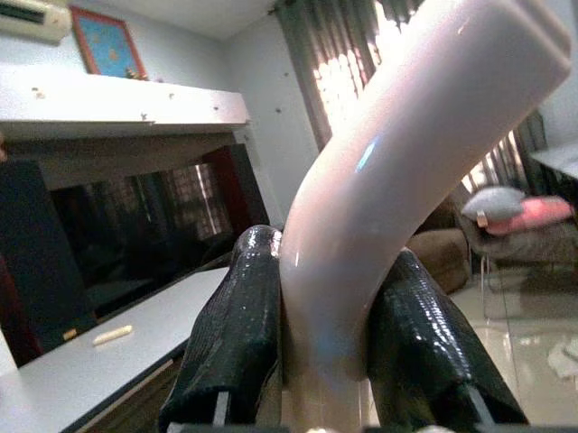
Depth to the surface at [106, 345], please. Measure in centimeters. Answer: The distance from the camera to the surface at [106, 345] is 104.1 centimeters.
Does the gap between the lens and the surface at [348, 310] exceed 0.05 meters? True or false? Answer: true
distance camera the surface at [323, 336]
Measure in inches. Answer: From the lens, the surface at [323, 336] is about 2.7 inches away.
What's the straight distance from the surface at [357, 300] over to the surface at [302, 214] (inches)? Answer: Measured point to point, the surface at [357, 300] and the surface at [302, 214] are 0.7 inches apart.
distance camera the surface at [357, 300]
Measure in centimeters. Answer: The distance from the camera to the surface at [357, 300] is 6.5 centimeters.
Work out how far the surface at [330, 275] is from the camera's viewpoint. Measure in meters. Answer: In camera coordinates, the surface at [330, 275] has a depth of 0.064 meters.
